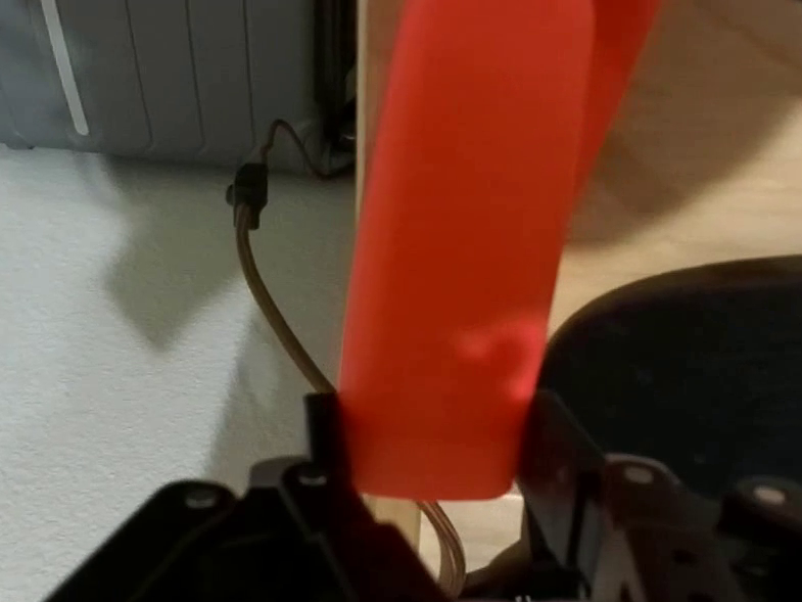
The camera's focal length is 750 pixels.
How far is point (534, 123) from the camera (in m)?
0.131
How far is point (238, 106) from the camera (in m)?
0.796
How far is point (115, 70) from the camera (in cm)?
78.8
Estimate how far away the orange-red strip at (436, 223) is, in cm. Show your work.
True size ≈ 4.0 cm
Edges: (362, 201), (559, 261)
Size in pixels = √((559 − 362)² + (261 − 201)²) = 206 px
Distance from the camera = focal length × true size / size in pixels = 750 × 4.0 / 206 = 14.6 cm
